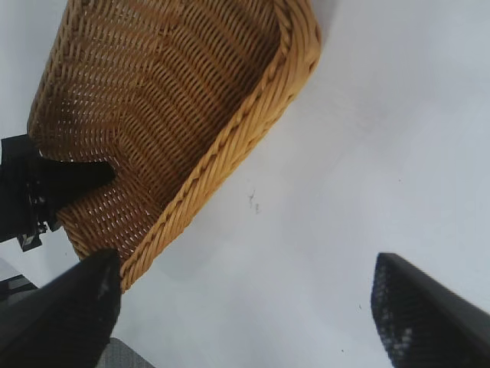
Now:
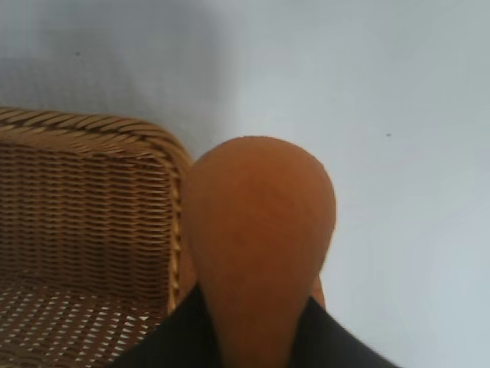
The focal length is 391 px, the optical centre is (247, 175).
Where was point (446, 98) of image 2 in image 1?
out of view
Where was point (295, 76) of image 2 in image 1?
out of view
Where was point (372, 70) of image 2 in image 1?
out of view
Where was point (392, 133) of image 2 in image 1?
out of view
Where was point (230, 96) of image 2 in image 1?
out of view
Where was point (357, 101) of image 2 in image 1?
out of view
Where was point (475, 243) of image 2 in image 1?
out of view
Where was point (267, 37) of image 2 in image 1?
out of view
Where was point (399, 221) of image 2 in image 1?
out of view
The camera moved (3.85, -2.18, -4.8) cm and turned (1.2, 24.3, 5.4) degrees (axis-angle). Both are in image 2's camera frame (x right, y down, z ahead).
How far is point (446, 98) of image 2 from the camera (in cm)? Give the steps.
Match in image 1: out of view, so can't triangulate
Depth ≈ 26.7 cm
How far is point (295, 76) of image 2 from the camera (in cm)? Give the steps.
Match in image 1: out of view, so can't triangulate
Depth ≈ 28.3 cm
